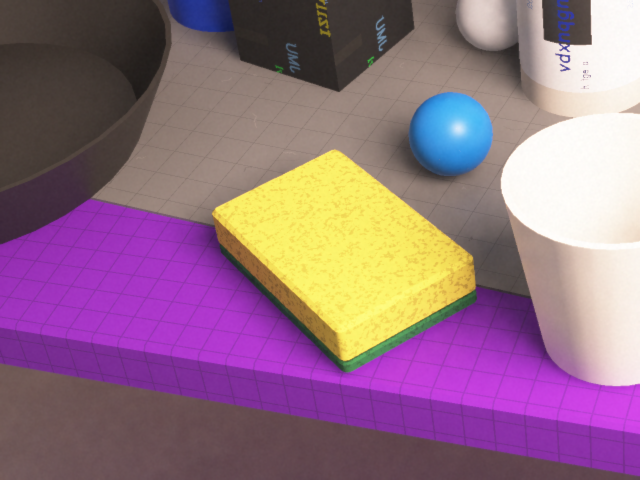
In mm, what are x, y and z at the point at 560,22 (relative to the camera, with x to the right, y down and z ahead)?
(114, -103, 707)

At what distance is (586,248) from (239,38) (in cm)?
32.7

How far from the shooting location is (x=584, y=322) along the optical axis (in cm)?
57.1

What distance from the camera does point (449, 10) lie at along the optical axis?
834 mm

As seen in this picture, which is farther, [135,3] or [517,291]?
[135,3]

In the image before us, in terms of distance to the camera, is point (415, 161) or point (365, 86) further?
point (365, 86)

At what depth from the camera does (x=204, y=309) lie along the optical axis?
0.668 m

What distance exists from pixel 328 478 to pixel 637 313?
847 millimetres

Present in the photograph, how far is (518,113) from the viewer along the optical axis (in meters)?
0.749

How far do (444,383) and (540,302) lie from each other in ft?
0.184

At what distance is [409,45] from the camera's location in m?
0.811

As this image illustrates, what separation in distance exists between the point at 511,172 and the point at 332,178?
12.6cm

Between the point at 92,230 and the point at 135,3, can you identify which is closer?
the point at 92,230

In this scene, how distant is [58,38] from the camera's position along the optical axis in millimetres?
854

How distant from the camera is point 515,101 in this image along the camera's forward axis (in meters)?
0.757

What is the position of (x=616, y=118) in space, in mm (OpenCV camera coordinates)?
(118, -49, 596)

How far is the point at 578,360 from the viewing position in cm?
59.2

